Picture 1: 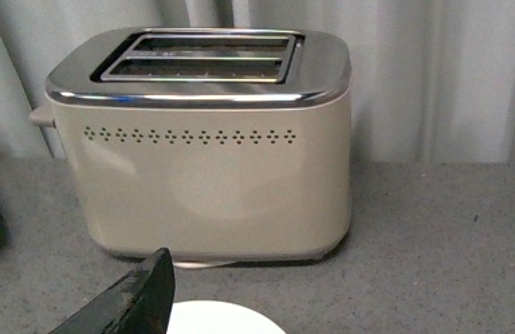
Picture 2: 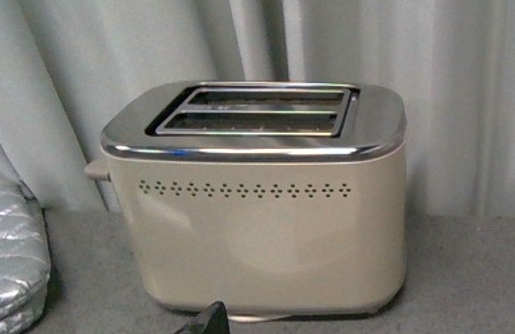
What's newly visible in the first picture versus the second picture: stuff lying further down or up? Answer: down
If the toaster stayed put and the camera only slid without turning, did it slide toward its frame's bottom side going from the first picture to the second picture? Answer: no
